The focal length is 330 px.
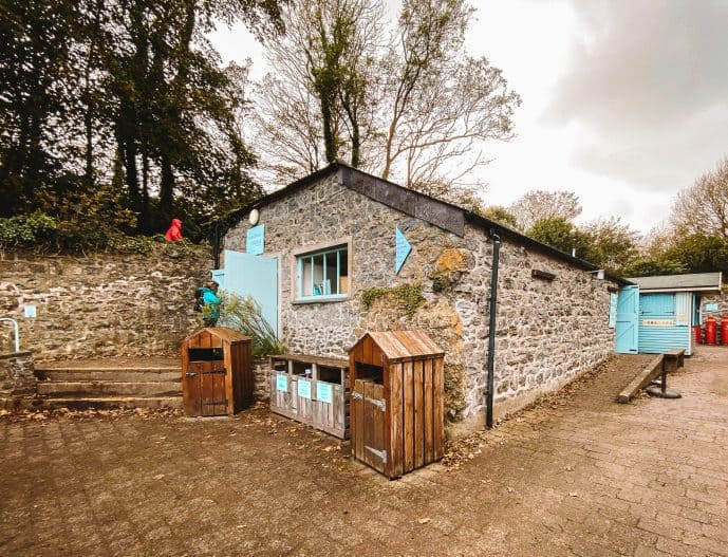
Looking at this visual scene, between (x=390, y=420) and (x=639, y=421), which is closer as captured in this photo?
(x=390, y=420)

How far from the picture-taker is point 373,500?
3.19 meters

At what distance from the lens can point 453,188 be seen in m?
14.3

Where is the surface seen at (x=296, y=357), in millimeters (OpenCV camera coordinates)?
(-1167, 1368, 5637)

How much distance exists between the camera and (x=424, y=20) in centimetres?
1301

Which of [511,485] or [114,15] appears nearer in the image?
[511,485]

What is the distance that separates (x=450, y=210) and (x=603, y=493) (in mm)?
3643

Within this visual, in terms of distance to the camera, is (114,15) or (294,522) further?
(114,15)

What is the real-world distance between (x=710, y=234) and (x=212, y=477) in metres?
28.1

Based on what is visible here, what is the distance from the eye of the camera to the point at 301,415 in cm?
529

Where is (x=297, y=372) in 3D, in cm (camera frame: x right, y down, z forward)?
(-119, 168, 583)

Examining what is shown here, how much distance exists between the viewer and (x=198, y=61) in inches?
469

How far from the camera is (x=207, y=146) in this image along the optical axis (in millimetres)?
12625

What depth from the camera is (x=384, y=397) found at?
3.60 m

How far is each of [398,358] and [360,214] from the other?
3178mm

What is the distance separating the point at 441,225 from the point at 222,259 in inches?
268

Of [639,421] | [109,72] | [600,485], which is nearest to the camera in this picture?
[600,485]

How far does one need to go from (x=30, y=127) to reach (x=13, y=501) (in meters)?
10.4

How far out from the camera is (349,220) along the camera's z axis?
20.2 feet

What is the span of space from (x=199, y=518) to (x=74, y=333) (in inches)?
287

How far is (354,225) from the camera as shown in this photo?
6051 millimetres

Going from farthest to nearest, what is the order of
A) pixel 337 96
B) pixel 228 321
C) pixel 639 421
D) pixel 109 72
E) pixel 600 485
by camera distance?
pixel 337 96, pixel 109 72, pixel 228 321, pixel 639 421, pixel 600 485

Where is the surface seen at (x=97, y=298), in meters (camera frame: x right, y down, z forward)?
(-6.59, 0.50, 8.09)
